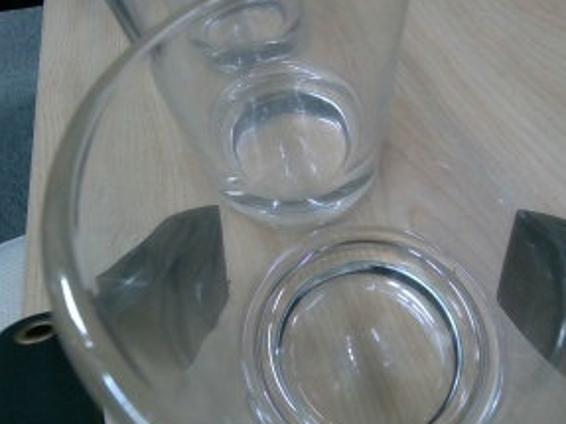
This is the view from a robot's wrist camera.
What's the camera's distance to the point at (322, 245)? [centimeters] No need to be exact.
I'd estimate 12 centimeters.
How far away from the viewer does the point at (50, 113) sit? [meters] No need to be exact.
I'd say 0.19 meters.
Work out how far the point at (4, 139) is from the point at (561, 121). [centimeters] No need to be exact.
The distance is about 129 centimeters.
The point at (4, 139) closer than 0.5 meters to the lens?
No
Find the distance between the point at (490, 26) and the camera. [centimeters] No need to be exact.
Maybe 19 centimeters.
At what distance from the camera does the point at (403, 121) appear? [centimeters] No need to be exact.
Roughly 16 centimeters from the viewpoint.
